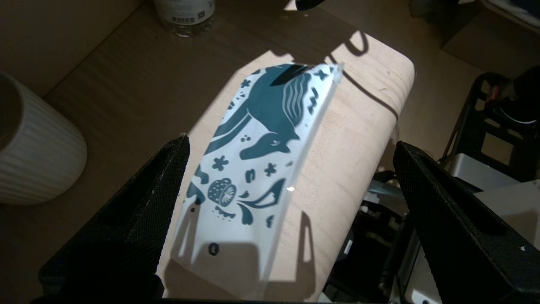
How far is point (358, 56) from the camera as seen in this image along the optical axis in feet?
1.196

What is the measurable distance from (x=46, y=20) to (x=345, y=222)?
1.210 feet

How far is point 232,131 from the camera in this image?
305 mm

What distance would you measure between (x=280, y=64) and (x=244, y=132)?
107 mm

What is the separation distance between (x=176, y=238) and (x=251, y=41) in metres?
0.252

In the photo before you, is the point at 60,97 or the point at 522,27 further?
the point at 522,27

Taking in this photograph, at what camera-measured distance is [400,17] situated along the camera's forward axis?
4.755 ft

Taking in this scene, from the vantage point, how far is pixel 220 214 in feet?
0.902

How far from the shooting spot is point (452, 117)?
4.247 ft

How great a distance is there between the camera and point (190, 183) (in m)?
0.281

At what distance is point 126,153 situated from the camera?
11.12 inches

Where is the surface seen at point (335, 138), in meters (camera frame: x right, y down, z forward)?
(0.080, -0.020, 0.323)

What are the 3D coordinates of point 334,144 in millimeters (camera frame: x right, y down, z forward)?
(78, -13, 321)

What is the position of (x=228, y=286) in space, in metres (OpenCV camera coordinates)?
(-0.037, 0.123, 0.257)

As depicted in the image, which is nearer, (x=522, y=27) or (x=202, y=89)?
(x=202, y=89)

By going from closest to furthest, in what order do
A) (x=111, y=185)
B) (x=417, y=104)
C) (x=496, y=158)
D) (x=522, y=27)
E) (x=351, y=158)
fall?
(x=111, y=185) < (x=351, y=158) < (x=496, y=158) < (x=522, y=27) < (x=417, y=104)

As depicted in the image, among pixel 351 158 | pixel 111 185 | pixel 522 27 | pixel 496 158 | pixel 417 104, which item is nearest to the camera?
pixel 111 185

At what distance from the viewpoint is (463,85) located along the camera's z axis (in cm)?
135.9

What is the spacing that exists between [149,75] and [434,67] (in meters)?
1.496

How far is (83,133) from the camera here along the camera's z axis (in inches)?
11.13

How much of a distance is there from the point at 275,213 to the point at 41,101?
0.238m

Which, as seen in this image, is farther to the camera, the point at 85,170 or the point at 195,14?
the point at 195,14

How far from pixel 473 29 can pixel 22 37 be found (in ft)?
4.975
